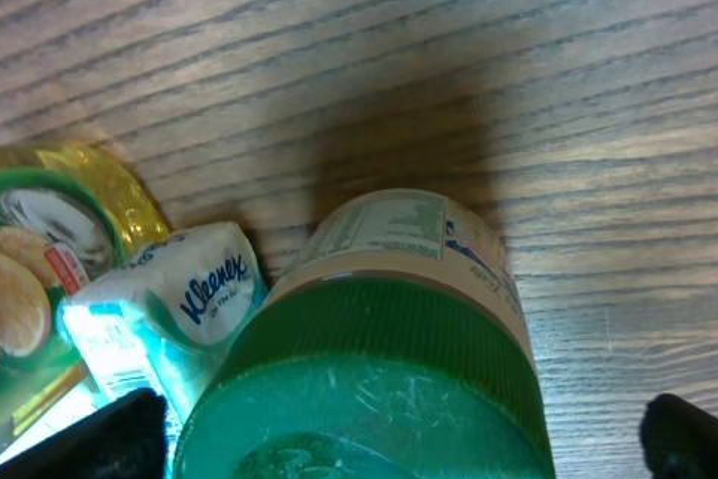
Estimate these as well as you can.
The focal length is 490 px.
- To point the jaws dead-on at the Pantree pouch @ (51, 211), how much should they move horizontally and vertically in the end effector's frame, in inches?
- It's 3.7 in left and 1.1 in up in the gripper's frame.
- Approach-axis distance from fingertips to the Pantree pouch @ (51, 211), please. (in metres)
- 0.040 m more.
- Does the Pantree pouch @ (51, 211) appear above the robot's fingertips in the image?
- Yes.
